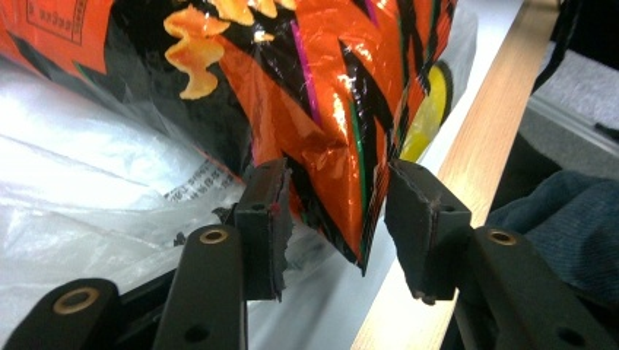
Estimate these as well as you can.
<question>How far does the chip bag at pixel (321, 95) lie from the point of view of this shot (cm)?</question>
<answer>9.4 centimetres</answer>
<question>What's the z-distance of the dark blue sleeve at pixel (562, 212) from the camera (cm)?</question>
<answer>24.0 centimetres</answer>
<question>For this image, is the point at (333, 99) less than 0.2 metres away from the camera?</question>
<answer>yep</answer>
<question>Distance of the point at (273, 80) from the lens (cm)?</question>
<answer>9.5 centimetres</answer>
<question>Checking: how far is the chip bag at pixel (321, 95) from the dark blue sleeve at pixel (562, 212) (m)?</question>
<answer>0.245 metres</answer>
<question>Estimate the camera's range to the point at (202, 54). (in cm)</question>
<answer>9.9 centimetres</answer>
